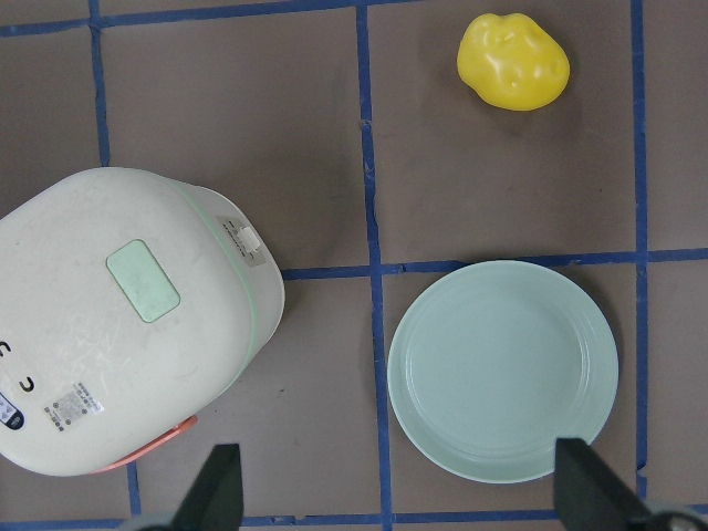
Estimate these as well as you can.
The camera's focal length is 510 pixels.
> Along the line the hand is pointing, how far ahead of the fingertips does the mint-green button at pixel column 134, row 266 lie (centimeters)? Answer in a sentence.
Along the gripper's pointing direction, the mint-green button at pixel column 134, row 266 lies ahead of the fingertips by 14.2 centimeters.
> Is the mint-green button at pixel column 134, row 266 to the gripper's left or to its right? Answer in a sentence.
Relative to the gripper, the mint-green button at pixel column 134, row 266 is on the left.
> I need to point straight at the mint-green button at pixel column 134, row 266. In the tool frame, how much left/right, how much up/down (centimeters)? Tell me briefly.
You'd move 14.2 centimeters left and 4.5 centimeters up.
